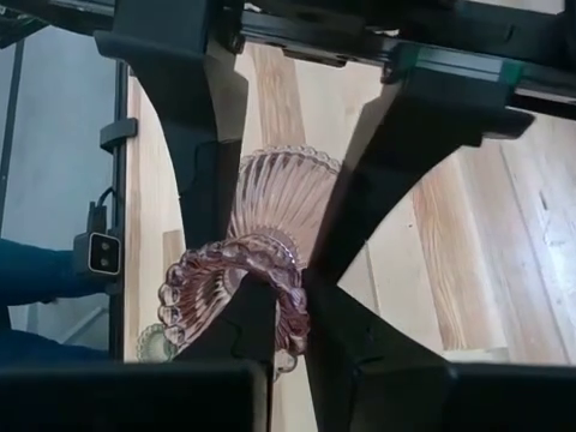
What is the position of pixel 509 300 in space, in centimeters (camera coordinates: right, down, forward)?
(16.8, 6.5, 31.3)

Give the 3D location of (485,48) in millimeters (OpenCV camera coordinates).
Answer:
(46, -39, 96)

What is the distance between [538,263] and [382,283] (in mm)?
116

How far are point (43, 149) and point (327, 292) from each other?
7.157ft

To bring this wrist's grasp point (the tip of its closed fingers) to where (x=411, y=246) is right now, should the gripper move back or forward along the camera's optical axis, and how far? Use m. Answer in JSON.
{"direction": "forward", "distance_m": 0.236}

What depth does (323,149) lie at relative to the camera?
0.40 m

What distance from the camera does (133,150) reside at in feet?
1.57

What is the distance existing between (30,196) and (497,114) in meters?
2.14

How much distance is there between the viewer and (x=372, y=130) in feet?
0.34

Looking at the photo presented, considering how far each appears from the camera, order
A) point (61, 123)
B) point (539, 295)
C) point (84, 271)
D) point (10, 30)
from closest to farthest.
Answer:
point (539, 295), point (84, 271), point (10, 30), point (61, 123)

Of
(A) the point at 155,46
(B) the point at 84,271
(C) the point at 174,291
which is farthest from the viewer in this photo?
(B) the point at 84,271

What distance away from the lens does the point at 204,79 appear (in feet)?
0.32

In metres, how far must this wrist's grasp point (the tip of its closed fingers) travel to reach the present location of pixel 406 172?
0.04

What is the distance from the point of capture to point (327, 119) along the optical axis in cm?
40.4

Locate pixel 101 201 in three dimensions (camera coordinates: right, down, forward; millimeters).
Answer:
(-222, -18, 442)

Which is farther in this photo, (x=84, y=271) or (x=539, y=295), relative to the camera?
(x=84, y=271)

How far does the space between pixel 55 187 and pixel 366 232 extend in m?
1.98

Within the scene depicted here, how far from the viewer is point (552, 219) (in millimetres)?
319

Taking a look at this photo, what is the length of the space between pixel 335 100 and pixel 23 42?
2.57 metres

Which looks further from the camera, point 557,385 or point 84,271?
point 84,271

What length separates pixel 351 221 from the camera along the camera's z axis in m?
0.12

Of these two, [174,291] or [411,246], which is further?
[411,246]

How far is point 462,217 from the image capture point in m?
0.34

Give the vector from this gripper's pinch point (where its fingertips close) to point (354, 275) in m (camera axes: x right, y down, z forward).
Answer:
(0.058, 0.034, 0.244)

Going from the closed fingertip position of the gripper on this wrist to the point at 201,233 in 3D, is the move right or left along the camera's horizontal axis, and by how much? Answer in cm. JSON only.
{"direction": "left", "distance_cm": 2.7}

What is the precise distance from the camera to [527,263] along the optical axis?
316 mm

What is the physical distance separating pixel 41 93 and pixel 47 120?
0.680 ft
